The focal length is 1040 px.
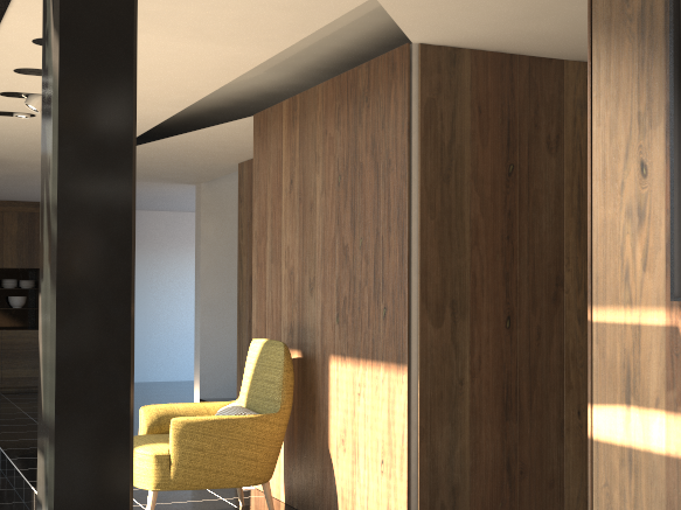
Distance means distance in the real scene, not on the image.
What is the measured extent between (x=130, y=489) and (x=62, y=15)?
102 cm

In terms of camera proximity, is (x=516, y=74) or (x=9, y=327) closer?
(x=516, y=74)

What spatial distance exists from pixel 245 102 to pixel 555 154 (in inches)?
145

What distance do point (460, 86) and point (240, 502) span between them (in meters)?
3.07

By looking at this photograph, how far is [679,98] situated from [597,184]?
42 cm

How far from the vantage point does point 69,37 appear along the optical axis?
2186 millimetres

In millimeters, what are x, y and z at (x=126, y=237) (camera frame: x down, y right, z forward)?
(-38, -461, 2222)

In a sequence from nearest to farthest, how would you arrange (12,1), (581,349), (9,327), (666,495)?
(666,495) → (12,1) → (581,349) → (9,327)

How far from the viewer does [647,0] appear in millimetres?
2940

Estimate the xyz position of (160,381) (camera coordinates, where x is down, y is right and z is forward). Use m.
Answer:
(1.99, -2.84, 16.23)

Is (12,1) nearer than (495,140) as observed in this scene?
Yes

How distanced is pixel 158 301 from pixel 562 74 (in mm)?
11400

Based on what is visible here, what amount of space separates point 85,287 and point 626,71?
1.71 metres

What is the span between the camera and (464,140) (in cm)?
549

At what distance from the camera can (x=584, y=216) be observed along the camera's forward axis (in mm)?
5801

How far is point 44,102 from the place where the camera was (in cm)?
228

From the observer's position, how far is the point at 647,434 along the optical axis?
2.90 meters

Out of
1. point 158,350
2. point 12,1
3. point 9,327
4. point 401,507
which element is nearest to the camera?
point 12,1

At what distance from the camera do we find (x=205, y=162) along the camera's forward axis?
10.3m

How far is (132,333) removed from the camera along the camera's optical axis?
2.22 meters

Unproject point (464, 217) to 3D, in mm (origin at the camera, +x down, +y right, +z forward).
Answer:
(-197, 651, 5478)

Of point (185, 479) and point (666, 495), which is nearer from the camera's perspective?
point (666, 495)

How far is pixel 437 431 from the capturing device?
5369 millimetres
